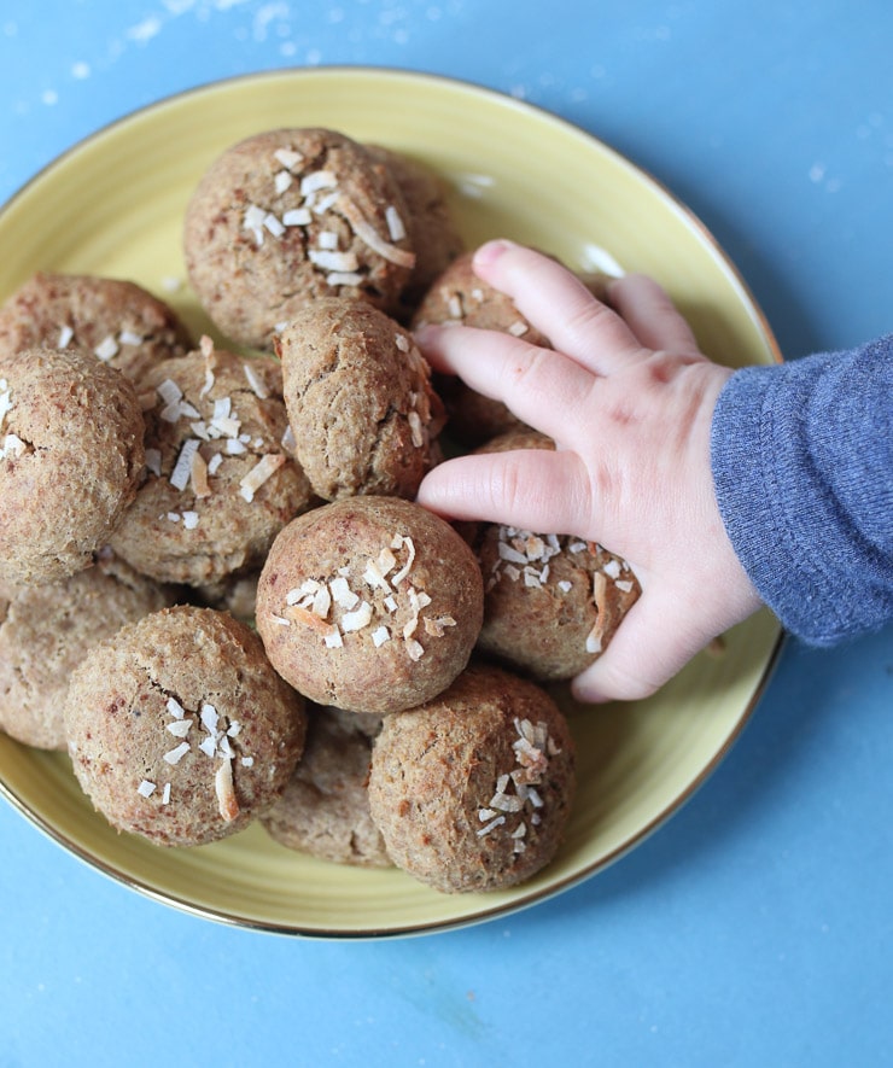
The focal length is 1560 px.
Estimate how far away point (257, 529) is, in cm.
34.9
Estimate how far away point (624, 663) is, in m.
0.36
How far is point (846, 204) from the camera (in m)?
0.43
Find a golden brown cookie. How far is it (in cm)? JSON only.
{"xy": [547, 590], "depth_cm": 35.4}
